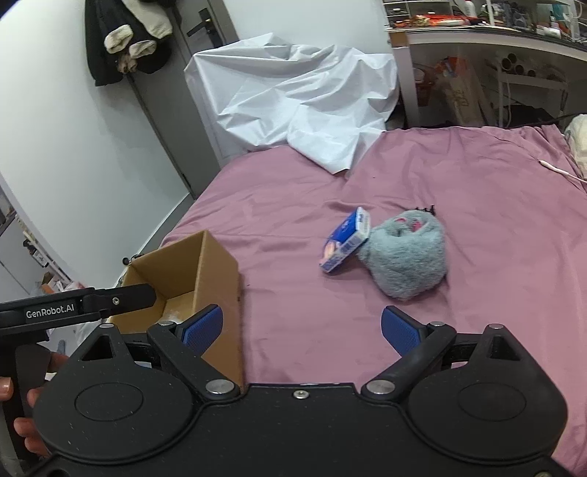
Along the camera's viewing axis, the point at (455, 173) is 39 cm out.
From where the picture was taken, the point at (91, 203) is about 110 cm away.
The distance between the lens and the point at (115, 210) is 124 cm.
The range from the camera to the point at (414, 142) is 48 cm.
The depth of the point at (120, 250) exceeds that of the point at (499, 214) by 98 cm.
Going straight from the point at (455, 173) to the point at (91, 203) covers 151 cm.
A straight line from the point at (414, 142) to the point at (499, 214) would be 24 cm long.
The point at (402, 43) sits 44 cm from the camera.
